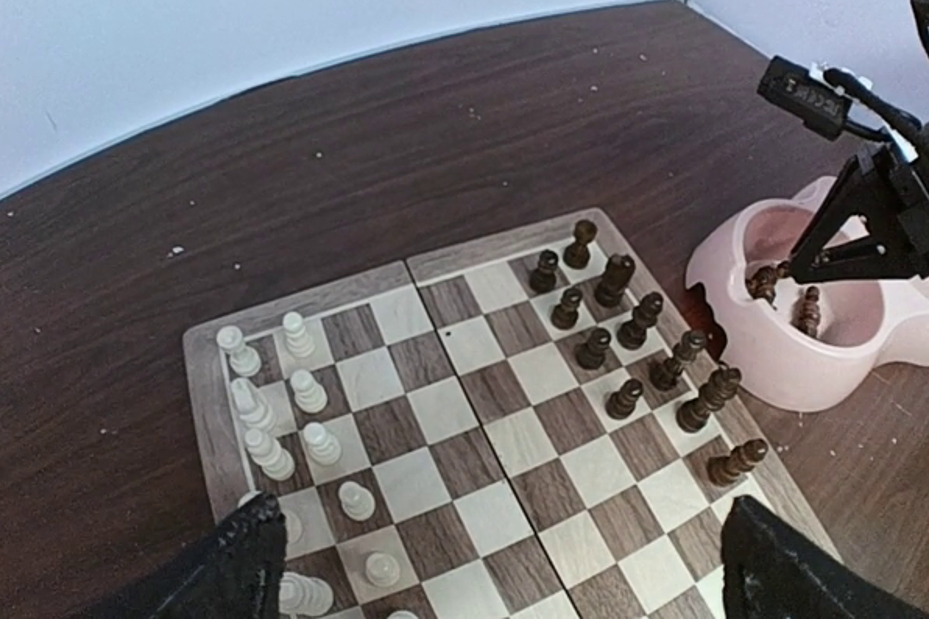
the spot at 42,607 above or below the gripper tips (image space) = below
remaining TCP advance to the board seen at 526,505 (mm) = 99
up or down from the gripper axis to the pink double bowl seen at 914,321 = down
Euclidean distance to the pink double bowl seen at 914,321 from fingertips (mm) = 368
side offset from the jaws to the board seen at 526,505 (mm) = right: 10
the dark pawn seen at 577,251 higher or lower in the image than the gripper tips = higher
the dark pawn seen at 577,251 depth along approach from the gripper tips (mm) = 231
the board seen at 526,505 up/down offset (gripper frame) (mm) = down: 116
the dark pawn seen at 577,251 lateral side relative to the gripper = right
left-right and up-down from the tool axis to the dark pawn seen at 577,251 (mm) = right: 44, down: 41
